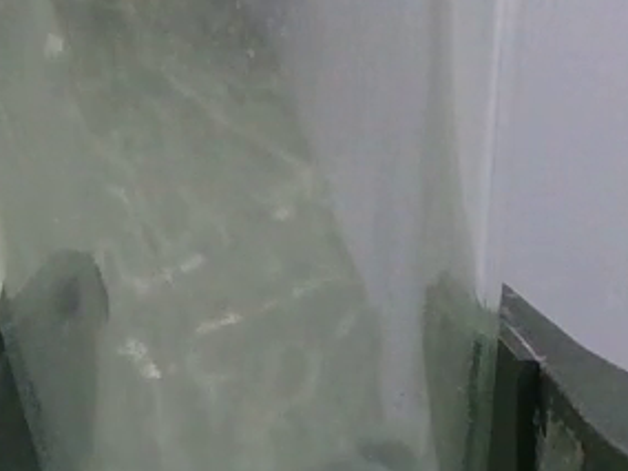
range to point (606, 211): 615 millimetres
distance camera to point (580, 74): 612 millimetres
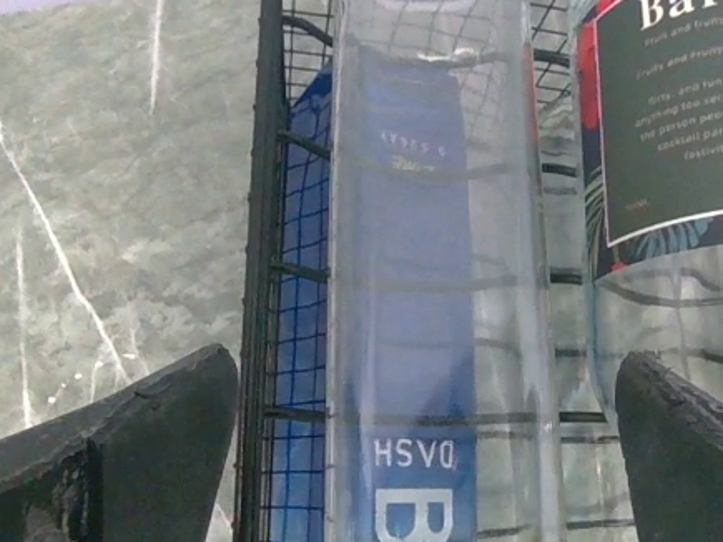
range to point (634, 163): 167 millimetres
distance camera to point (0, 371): 307 millimetres
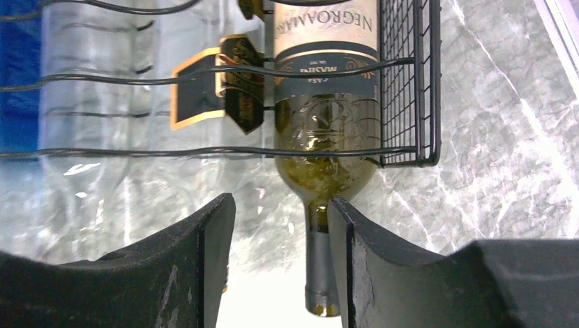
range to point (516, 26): 248 millimetres
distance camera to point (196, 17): 194 millimetres
